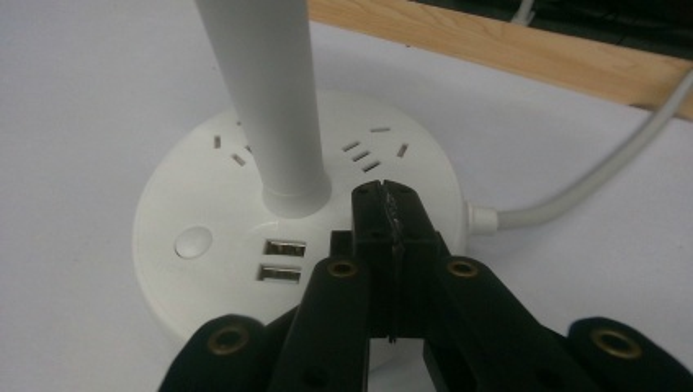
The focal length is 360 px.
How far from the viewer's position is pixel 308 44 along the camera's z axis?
0.081 meters

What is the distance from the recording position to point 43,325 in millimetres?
130

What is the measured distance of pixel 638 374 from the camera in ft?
0.167

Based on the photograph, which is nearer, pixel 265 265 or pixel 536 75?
pixel 265 265

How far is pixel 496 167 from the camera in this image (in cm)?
16.7

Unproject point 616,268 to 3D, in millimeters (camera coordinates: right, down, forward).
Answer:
(104, 27, 135)

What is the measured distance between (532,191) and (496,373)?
128 millimetres

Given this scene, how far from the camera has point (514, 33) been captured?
0.271 metres

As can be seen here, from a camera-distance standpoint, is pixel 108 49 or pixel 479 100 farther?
pixel 108 49

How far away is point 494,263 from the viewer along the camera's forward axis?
138 mm

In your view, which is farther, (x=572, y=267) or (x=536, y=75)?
(x=536, y=75)

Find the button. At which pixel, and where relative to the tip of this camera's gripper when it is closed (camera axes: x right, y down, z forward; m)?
(193, 242), offset (-0.058, 0.007, 0.003)

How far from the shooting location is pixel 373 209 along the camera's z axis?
0.089 metres

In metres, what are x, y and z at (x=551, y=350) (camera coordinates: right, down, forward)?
(0.031, 0.023, 0.053)

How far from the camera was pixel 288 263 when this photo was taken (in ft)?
0.357

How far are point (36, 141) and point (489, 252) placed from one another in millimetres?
235

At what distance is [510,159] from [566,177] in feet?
0.083

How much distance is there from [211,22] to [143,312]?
11.1 centimetres
